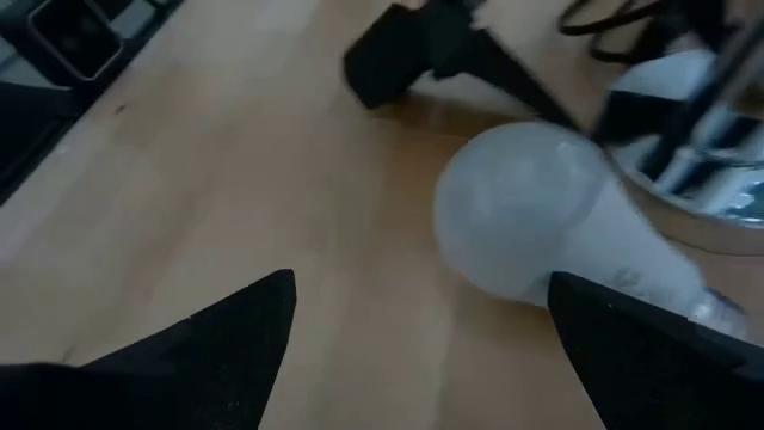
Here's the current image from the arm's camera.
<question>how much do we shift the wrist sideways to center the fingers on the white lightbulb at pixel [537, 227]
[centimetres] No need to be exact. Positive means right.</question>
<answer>3</answer>
